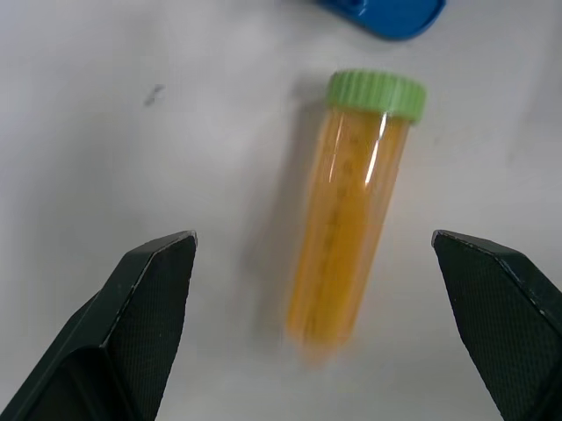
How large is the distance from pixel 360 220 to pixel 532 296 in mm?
71

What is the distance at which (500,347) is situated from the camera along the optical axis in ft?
0.232

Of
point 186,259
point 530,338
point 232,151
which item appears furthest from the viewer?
point 232,151

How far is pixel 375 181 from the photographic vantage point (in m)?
0.129

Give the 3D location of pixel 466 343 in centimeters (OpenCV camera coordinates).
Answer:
(4.5, 3.2, 8.4)

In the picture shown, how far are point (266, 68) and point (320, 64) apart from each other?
23mm

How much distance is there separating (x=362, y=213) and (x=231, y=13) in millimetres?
99

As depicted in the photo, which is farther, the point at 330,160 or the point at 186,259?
the point at 330,160

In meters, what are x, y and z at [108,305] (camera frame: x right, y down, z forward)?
(-0.031, 0.017, 0.062)

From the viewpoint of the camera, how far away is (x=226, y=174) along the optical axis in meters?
0.158

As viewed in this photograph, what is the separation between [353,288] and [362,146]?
5.7cm

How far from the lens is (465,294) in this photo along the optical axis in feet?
0.276

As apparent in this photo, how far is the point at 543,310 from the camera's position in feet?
0.201

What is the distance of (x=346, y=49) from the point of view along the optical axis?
0.458 feet

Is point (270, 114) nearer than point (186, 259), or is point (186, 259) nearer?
point (186, 259)

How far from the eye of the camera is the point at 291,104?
0.147 metres

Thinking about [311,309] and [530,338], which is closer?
[530,338]

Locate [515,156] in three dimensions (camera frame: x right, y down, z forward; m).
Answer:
(0.092, -0.022, 0.135)

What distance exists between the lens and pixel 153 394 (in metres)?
0.070

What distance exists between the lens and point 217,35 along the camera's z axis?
0.148 metres

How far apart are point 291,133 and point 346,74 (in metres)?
0.035

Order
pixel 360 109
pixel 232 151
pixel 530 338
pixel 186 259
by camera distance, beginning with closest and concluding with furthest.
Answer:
pixel 530 338 → pixel 186 259 → pixel 360 109 → pixel 232 151
